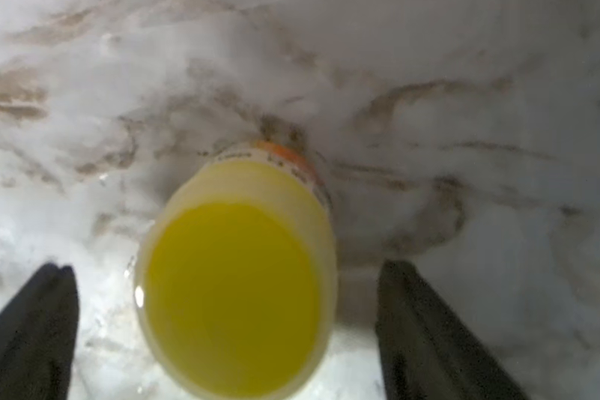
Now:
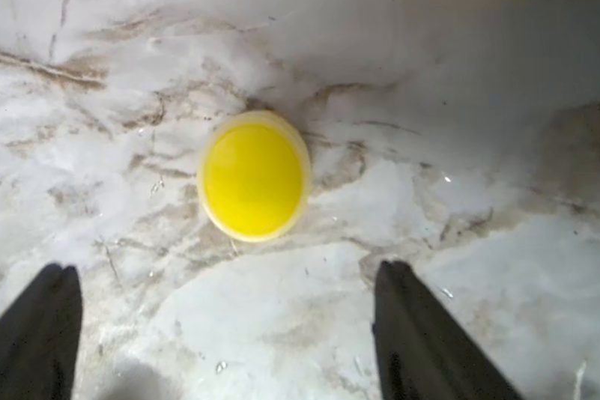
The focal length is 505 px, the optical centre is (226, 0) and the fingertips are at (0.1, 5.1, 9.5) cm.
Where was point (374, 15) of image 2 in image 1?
out of view
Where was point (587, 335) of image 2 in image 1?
out of view
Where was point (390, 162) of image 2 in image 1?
[508, 208]
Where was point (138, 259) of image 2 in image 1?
[119, 368]
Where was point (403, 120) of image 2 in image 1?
[526, 139]
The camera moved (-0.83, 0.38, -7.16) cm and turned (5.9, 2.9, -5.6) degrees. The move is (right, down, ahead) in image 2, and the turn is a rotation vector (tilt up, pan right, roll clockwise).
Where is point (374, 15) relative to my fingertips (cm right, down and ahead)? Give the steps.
Same point in image 1: out of view, so can't triangulate
Depth ~ 18.0 cm
Right of the camera = (x - centre x) * depth / focal length = (374 - 226) * 18.0 / 505 = 5.3 cm
Down from the camera = (y - centre y) * depth / focal length = (15 - 0) * 18.0 / 505 = 0.5 cm
From the fingertips = (right, down, depth) - fingertips = (5.3, 0.5, 18.0) - (0.1, 5.1, 9.5) = (5.2, -4.6, 8.5) cm
Between the fingers? no
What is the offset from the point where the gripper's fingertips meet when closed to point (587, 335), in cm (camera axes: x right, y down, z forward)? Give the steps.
Same point in image 1: out of view, so can't triangulate
Depth ~ 15.6 cm
Right of the camera ~ 11.2 cm
Down from the camera ~ 9.7 cm
From the fingertips = (right, down, depth) - fingertips = (11.2, 9.7, 15.6) - (0.1, 5.1, 9.5) = (11.1, 4.6, 6.1) cm
Between the fingers? no
